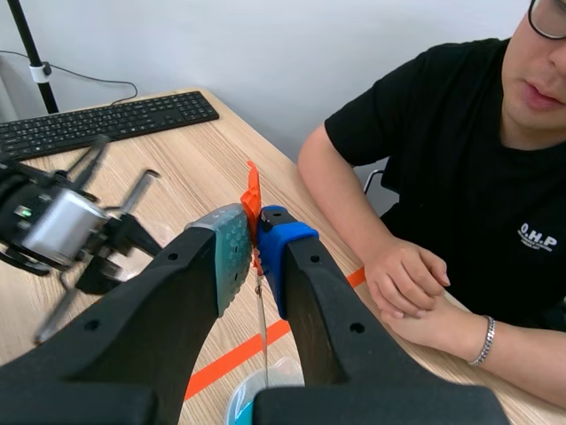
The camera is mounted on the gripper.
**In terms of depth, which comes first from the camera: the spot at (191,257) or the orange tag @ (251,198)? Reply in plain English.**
That's the spot at (191,257).

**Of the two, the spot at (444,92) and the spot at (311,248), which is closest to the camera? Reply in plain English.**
It looks like the spot at (311,248) is nearer.

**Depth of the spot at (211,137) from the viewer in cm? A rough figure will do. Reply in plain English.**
Maybe 74 cm.

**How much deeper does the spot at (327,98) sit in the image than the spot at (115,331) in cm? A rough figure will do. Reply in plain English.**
My estimate is 82 cm.

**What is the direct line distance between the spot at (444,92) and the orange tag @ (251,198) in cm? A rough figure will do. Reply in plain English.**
About 50 cm, straight-line.

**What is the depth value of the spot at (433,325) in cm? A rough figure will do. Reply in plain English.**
Depth: 42 cm.

